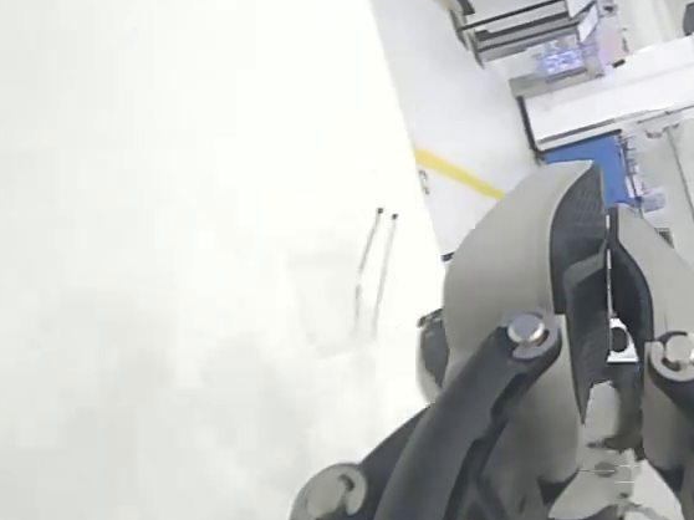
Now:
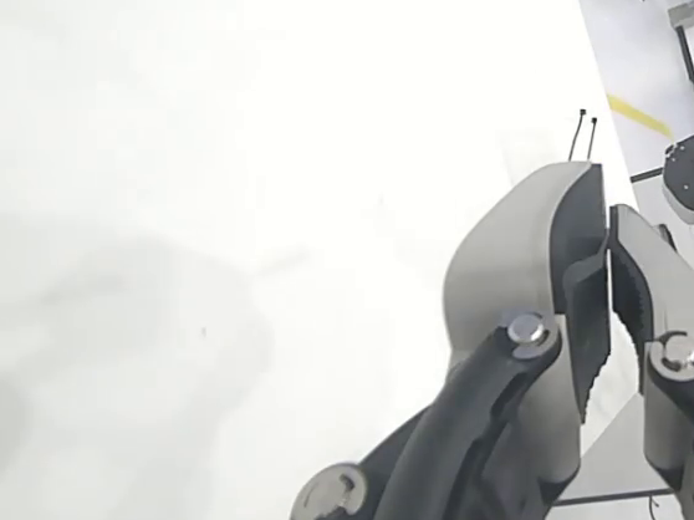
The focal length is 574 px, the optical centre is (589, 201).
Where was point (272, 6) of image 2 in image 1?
[30, 119]
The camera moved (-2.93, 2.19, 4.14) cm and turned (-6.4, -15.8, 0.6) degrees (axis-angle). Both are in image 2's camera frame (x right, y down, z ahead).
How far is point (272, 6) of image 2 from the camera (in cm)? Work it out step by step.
Same point in image 1: (30, 119)
Lens distortion: too large to triangulate
Depth by eye ≈ 24.6 cm
